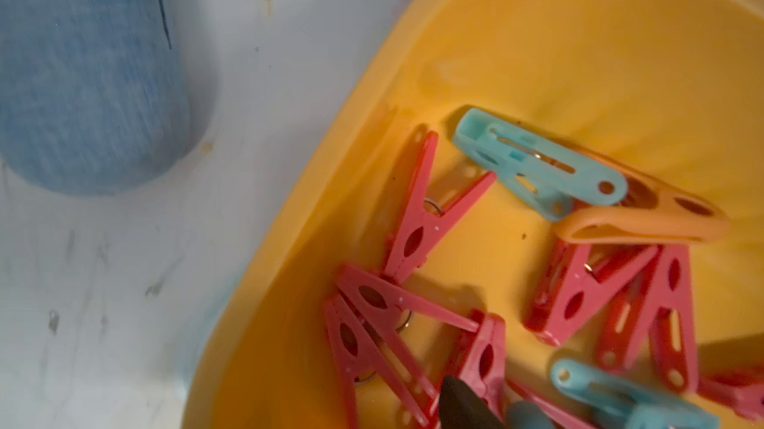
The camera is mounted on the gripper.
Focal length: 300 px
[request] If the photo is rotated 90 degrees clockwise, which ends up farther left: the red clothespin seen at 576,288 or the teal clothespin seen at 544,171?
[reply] The red clothespin
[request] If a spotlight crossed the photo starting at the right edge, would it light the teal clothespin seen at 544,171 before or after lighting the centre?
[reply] Before
